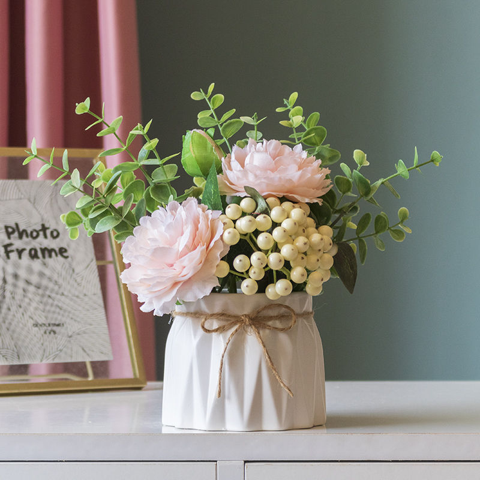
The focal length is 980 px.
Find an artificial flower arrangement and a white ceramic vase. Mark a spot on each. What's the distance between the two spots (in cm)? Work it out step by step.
Artificial flower arrangement: pixel (231, 206), depth ≈ 61.2 cm
White ceramic vase: pixel (243, 368), depth ≈ 61.7 cm
Gap across the image ≈ 10.2 cm
Depth gap = 61.7 - 61.2 = 0.5 cm
Straight-line distance = √(gap across the image² + depth gap²) = √(10.2² + 0.5²) = 10.2 cm
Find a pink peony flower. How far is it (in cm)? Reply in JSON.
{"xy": [173, 255], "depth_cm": 59.5}
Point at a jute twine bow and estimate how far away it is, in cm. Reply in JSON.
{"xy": [247, 325], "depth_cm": 62.1}
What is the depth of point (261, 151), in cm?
61.8
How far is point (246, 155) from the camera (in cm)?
62.3
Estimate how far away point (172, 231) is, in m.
0.600
